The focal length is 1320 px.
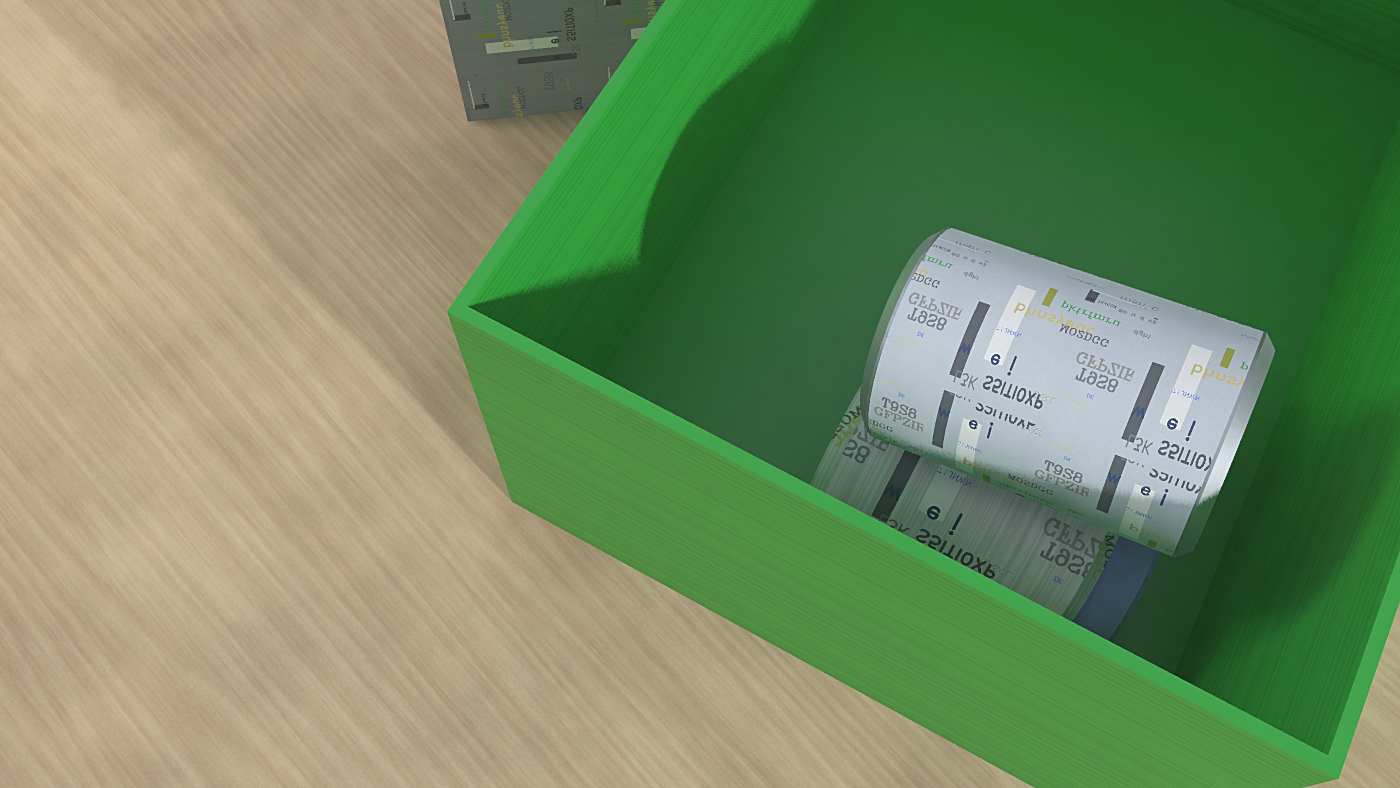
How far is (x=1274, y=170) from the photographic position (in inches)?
23.25

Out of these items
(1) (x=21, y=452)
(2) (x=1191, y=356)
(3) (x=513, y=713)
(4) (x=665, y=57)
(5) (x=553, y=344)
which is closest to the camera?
(2) (x=1191, y=356)

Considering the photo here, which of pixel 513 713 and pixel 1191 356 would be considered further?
pixel 513 713

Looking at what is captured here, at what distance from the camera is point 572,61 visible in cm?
56.4

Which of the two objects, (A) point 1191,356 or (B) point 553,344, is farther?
(B) point 553,344

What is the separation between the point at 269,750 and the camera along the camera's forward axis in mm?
485

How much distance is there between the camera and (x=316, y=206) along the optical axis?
0.575 m

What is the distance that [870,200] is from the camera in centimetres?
57.9

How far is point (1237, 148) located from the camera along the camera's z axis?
0.595m

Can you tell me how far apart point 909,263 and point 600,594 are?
18.5 centimetres

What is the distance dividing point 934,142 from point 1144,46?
0.116m

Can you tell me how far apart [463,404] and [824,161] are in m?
0.192

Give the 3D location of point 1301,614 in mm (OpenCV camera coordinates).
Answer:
(181, 66, 397)

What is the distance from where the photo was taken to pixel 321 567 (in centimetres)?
51.3

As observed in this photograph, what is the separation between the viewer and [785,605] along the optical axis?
1.471 ft

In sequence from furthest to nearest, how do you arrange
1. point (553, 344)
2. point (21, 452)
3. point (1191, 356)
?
point (21, 452)
point (553, 344)
point (1191, 356)

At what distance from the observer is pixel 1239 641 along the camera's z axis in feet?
1.453

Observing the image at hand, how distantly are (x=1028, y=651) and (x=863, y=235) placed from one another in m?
0.253

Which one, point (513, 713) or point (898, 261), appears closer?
point (513, 713)

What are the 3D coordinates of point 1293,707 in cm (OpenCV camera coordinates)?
(16.4, 8.7, 36.5)

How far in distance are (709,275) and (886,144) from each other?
0.104 meters

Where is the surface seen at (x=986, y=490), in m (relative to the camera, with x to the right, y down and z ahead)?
(0.099, 0.033, 0.456)

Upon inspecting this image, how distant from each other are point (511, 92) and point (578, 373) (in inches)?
10.03
